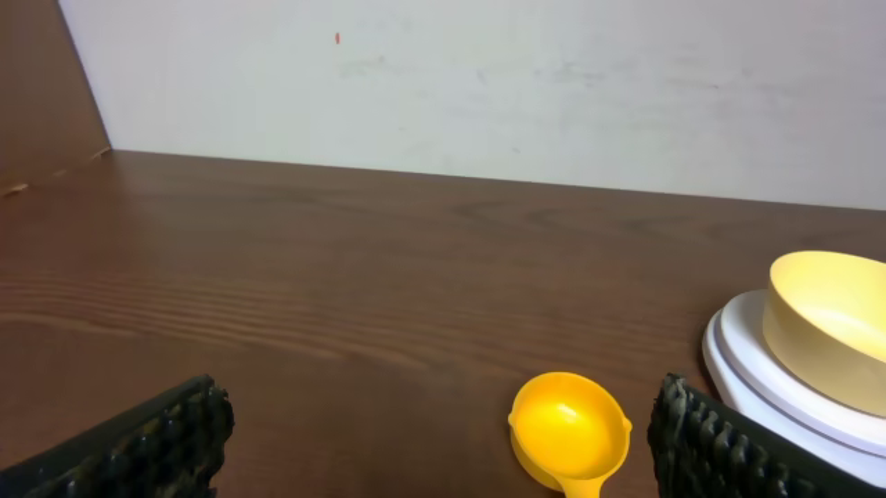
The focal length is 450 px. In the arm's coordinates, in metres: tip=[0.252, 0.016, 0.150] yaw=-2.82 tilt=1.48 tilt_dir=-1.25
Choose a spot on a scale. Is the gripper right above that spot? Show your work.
Scale: pixel (835, 430)
Spot straight below the gripper: below the image
Offset right in the image ≈ 0.224 m
Offset up in the image ≈ 0.098 m
Image right, in the arm's axes = (cos(yaw), sin(yaw)) = (cos(-2.82), sin(-2.82)) = (-0.949, -0.316)
Image up, in the arm's axes = (-sin(yaw), cos(yaw)) = (0.316, -0.949)
Move = offset right × image right + offset up × image up = 0.224 × (-0.949, -0.316) + 0.098 × (0.316, -0.949) = (-0.182, -0.164) m
Goal = tip + move = (0.252, 0.016) + (-0.182, -0.164) = (0.070, -0.148) m
Distance to move = √((-0.182)² + (-0.164)²) = 0.245 m
Lined up (within 0.02 m)? 0.245 ≥ 0.02, so no
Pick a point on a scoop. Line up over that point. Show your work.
Scoop: pixel (571, 426)
Spot straight below the gripper: below the image
Offset right in the image ≈ 0.083 m
Offset up in the image ≈ 0.116 m
Image right, in the arm's axes = (cos(yaw), sin(yaw)) = (cos(-2.82), sin(-2.82)) = (-0.949, -0.316)
Image up, in the arm's axes = (-sin(yaw), cos(yaw)) = (0.316, -0.949)
Move = offset right × image right + offset up × image up = 0.083 × (-0.949, -0.316) + 0.116 × (0.316, -0.949) = (-0.042, -0.136) m
Goal = tip + move = (0.252, 0.016) + (-0.042, -0.136) = (0.210, -0.120) m
Distance to move = √((-0.042)² + (-0.136)²) = 0.142 m
Lined up to begin with (within 0.02 m)? 0.142 ≥ 0.02, so no
